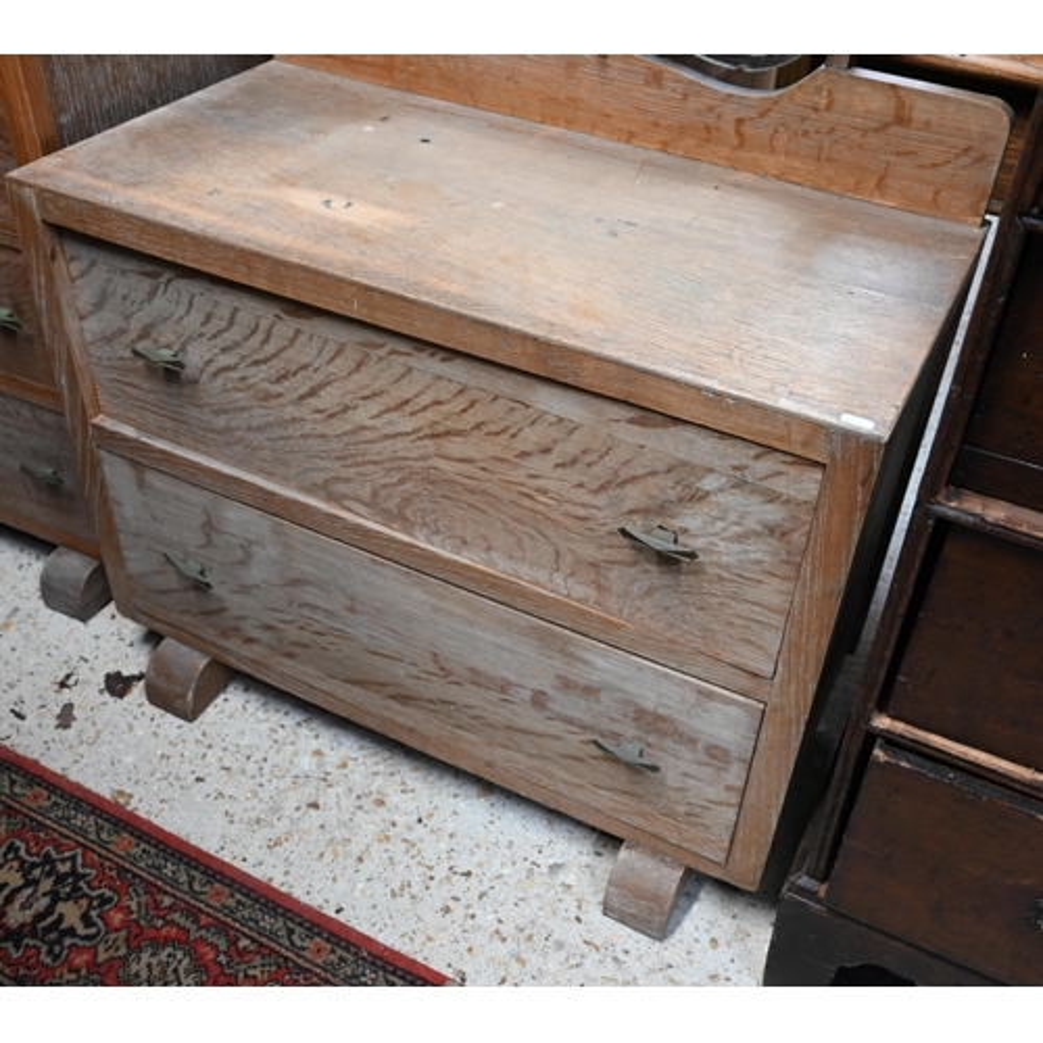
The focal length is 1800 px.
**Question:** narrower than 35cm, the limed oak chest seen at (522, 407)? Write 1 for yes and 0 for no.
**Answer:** 0

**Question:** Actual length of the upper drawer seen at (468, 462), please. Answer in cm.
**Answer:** About 73.4cm

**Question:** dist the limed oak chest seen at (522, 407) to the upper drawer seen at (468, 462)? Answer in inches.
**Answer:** About 3.9in

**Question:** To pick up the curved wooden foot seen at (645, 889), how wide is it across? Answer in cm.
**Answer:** About 8.0cm

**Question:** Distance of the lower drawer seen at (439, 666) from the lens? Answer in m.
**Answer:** About 1.922m

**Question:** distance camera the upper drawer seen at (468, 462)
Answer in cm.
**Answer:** About 173.5cm

